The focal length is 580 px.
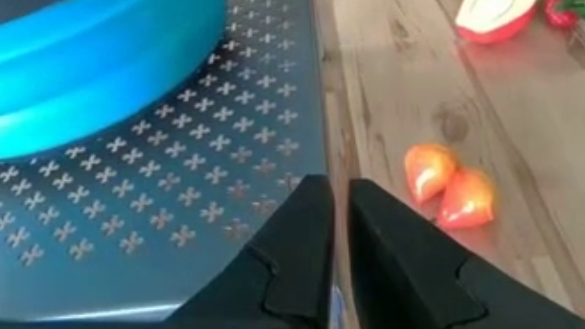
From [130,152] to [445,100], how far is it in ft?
0.867

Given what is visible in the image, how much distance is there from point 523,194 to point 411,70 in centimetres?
14.3

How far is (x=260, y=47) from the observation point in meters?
0.236

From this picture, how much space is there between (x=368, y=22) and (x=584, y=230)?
0.262m

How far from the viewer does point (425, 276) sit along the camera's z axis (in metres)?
0.070

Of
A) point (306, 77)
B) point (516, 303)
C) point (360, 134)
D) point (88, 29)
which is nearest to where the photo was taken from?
point (516, 303)

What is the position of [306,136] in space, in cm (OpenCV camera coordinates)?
(0.5, -1.0, 19.1)

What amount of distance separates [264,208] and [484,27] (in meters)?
0.318

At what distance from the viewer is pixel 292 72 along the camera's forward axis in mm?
219

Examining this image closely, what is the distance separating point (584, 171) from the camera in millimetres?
337

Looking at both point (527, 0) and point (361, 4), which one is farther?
point (361, 4)

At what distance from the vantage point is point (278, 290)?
0.067 meters

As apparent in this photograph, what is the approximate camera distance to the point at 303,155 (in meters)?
0.185

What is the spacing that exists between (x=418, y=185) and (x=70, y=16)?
229 mm

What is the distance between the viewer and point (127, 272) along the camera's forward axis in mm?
164

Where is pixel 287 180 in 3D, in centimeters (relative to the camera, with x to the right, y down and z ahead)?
(-0.2, 0.5, 17.8)

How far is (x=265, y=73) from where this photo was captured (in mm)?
221

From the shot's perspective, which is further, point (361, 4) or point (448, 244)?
point (361, 4)

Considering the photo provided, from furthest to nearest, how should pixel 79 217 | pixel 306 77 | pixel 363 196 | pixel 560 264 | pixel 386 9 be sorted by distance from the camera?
1. pixel 386 9
2. pixel 560 264
3. pixel 306 77
4. pixel 79 217
5. pixel 363 196

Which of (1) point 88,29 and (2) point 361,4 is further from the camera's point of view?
(2) point 361,4

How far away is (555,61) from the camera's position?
0.415 meters

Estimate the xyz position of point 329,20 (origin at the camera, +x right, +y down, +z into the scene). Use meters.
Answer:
(0.033, -0.130, 0.512)

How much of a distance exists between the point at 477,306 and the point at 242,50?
19.0 cm
